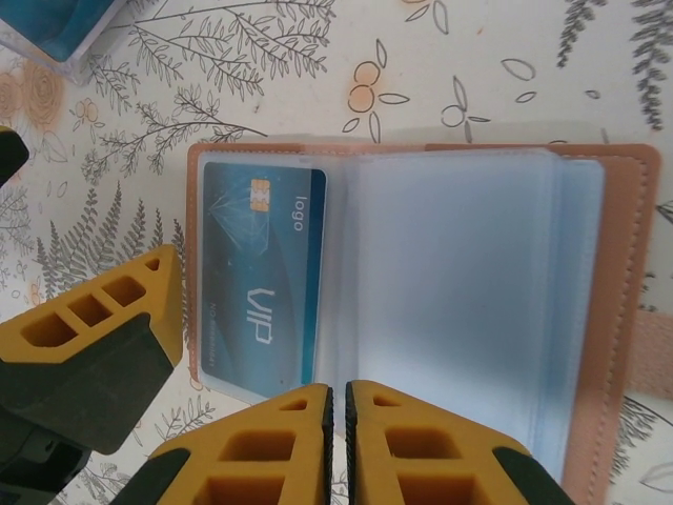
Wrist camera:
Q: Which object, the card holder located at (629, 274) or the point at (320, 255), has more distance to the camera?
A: the point at (320, 255)
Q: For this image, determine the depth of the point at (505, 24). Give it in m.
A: approx. 0.114 m
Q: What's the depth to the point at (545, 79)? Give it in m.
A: approx. 0.111 m
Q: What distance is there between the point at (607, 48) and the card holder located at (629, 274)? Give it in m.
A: approx. 0.057 m
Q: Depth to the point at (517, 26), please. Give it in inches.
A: approx. 4.5 in
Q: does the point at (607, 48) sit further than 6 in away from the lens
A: no
